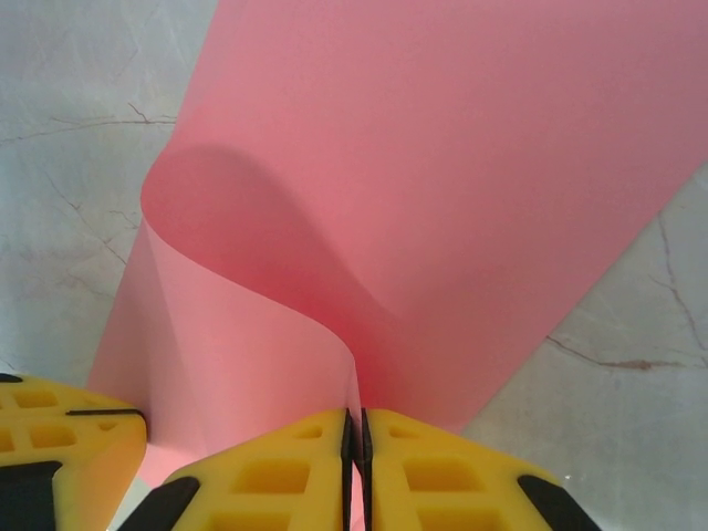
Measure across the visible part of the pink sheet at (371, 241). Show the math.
Actual size: about 12.0 cm
Edges: (136, 241), (630, 241)
Size in the image = 630 - 136 = 494 px
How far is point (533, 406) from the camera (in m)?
0.089
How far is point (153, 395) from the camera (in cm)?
13.4
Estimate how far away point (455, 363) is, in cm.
9.4
